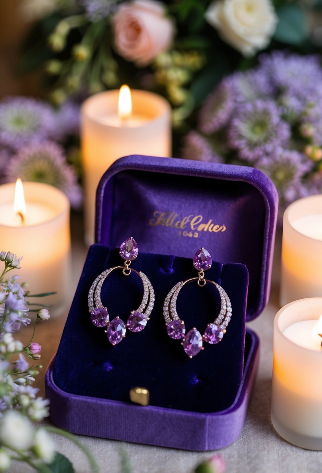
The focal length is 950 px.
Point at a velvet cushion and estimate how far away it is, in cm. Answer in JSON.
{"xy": [154, 342], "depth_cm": 38.0}
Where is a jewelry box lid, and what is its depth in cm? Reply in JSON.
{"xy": [193, 213], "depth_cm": 41.7}
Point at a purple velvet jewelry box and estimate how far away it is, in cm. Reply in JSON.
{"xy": [166, 260], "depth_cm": 39.9}
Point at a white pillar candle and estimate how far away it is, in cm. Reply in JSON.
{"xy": [119, 137], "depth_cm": 48.1}
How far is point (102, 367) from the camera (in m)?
0.376
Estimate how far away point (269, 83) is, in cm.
51.1
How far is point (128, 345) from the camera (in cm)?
38.0
